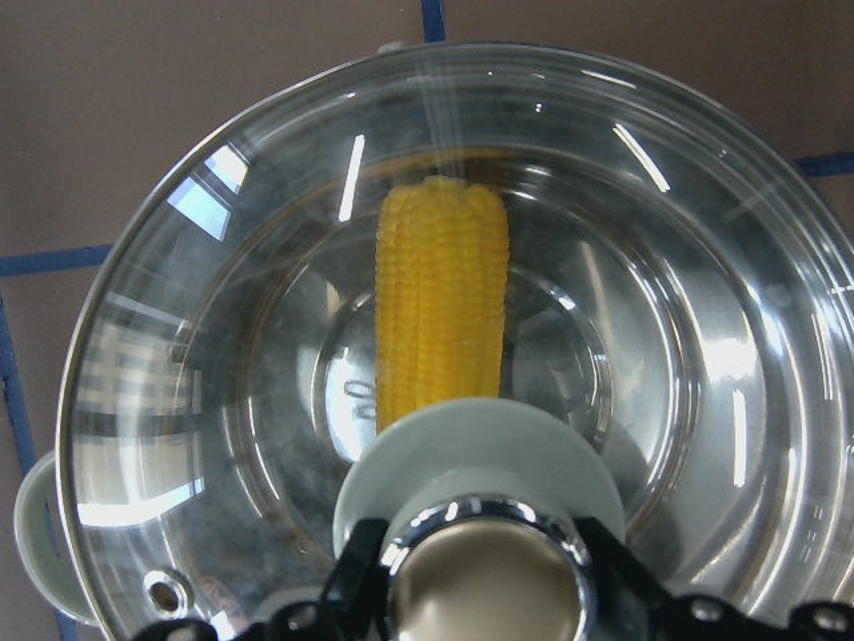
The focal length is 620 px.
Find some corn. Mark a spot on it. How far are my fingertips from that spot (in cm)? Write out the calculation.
Where the fingertips would meet: pixel (476, 548), depth ≈ 16.0 cm
Corn: pixel (441, 307), depth ≈ 22.0 cm
Forward = object depth − fingertip depth = 22.0 − 16.0 = 6.0 cm
Right of the fingertips ≈ -0.9 cm
Down from the fingertips ≈ -6.3 cm
Distance = √(forward² + right² + down²) = √(6.0² + (-0.9)² + (-6.3)²) = 8.7 cm
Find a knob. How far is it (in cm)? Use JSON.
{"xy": [483, 577], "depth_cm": 12.9}
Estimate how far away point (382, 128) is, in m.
0.194
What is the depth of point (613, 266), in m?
0.261
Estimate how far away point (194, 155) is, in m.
0.181
